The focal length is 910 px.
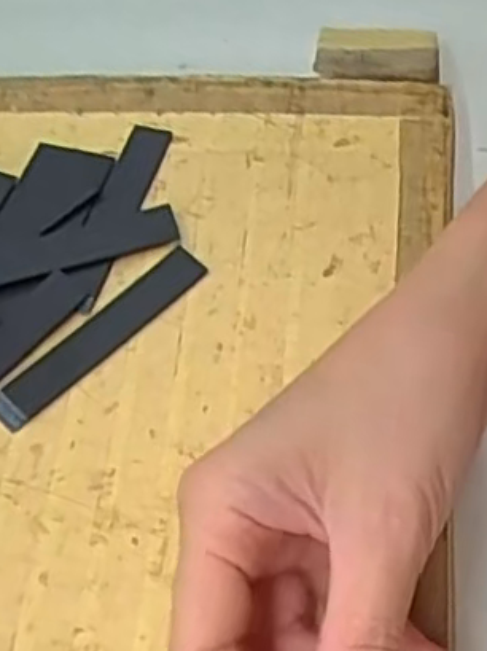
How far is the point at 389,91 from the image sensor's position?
39.3 cm

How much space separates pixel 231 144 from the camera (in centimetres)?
38.4

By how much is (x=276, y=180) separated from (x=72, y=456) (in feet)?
0.448

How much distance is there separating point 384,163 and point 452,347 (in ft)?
0.510

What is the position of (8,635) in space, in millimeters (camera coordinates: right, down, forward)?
(-72, 96, 284)

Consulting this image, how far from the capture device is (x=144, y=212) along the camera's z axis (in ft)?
1.206

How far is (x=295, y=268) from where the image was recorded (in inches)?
13.60

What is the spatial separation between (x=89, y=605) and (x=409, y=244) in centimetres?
17.5

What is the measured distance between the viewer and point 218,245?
356mm

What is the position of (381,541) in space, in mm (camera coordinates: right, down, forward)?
(33, 52, 214)

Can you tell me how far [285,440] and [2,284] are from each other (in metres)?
0.167

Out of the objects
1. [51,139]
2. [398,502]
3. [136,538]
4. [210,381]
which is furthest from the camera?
[51,139]

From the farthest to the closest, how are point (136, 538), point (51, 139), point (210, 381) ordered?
point (51, 139) → point (210, 381) → point (136, 538)

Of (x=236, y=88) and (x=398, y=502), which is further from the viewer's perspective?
(x=236, y=88)

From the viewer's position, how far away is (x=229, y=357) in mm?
330

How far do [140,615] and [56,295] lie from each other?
0.418ft

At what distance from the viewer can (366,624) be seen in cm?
20.8

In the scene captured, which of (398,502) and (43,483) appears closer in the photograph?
(398,502)

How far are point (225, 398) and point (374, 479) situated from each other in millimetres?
109

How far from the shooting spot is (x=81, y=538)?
29.8 centimetres

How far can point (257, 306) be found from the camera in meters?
0.339

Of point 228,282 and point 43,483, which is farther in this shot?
point 228,282

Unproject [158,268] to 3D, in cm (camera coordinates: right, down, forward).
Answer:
(-3.2, -2.1, 35.4)
